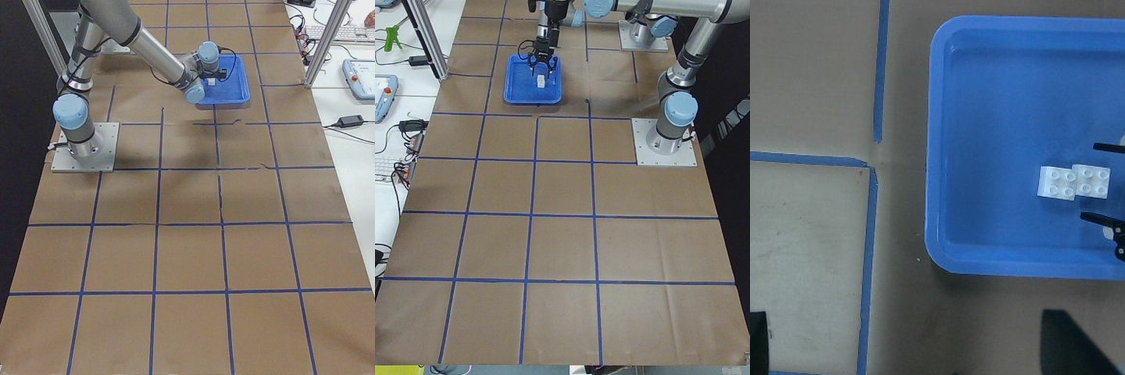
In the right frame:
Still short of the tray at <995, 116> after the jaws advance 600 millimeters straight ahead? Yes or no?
No.
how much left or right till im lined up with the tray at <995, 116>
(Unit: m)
About 0.120 meters to the right.
